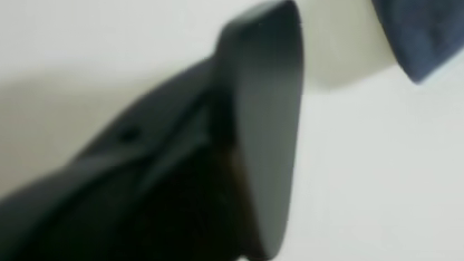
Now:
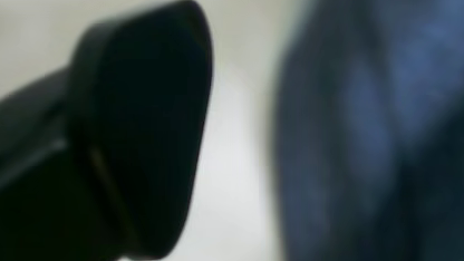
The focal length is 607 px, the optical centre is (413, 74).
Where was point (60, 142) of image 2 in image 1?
on the gripper
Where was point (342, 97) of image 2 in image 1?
out of view
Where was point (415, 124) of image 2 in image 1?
out of view
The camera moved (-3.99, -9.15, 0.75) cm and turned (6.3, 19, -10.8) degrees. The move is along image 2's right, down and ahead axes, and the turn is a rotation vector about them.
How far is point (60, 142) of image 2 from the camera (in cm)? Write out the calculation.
Match in image 1: it moves with the camera, so can't triangulate
Depth ~ 7.2 cm
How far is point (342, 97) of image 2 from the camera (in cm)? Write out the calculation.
Match in image 1: out of view, so can't triangulate
Depth ~ 16.7 cm
